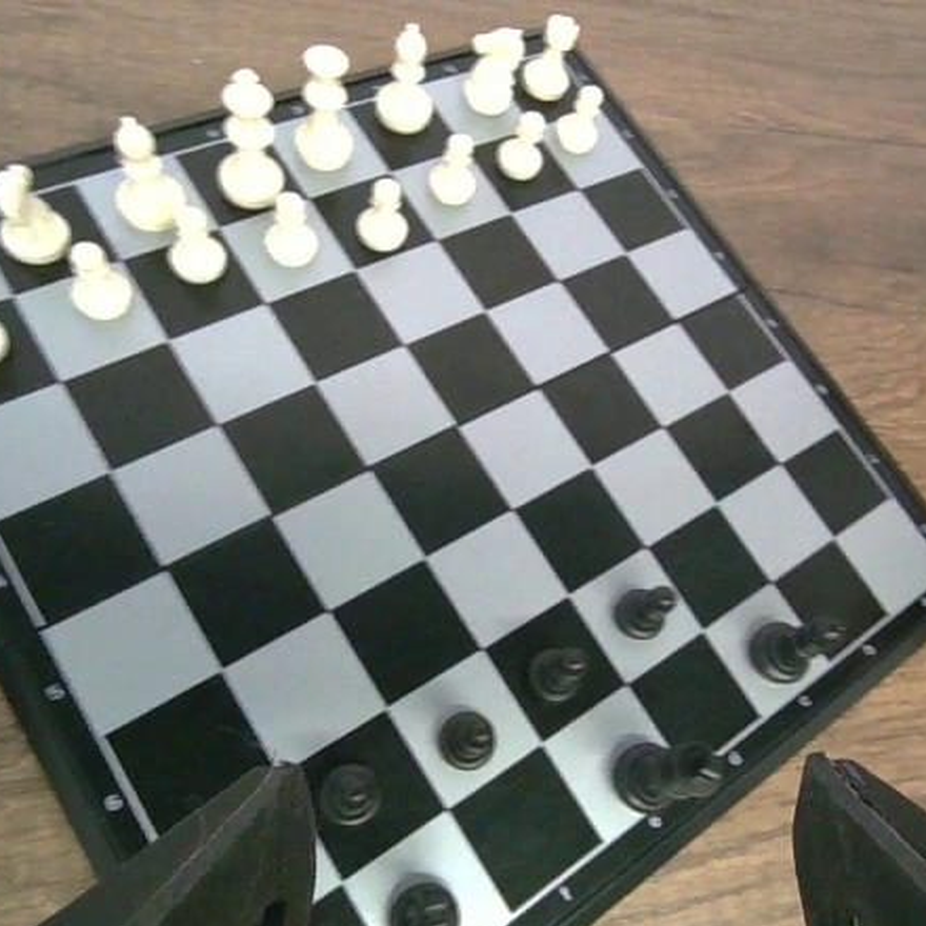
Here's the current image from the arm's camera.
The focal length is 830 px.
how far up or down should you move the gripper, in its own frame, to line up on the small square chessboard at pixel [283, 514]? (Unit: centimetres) The TCP, moving up or down in gripper coordinates to center on the small square chessboard at pixel [283, 514], needs to go 2.9 centimetres down.
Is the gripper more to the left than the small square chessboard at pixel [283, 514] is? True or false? False.
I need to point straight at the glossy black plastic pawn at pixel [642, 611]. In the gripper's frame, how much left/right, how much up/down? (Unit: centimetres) The gripper should go 2.6 centimetres to the right and 5.6 centimetres down.
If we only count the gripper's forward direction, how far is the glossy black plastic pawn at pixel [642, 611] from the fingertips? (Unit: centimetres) About 13.6 centimetres along the axis.
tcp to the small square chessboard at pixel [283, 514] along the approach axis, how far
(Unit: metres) That'd be 0.143 metres.
